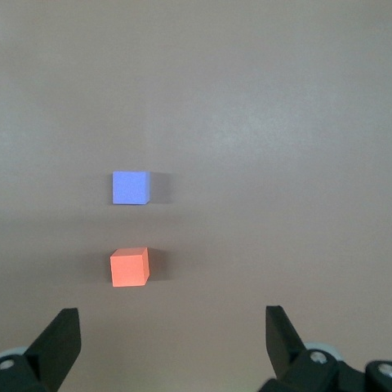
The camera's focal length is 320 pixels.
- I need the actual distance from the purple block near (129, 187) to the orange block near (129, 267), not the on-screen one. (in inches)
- Approx. 6.0 in
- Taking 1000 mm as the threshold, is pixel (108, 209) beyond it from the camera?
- No
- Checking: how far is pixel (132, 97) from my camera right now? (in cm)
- Approx. 62.8 cm
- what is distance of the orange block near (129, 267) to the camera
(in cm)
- Approx. 60.0 cm
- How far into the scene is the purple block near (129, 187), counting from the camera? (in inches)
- Approx. 23.1 in
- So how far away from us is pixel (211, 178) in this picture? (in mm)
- Approx. 642 mm
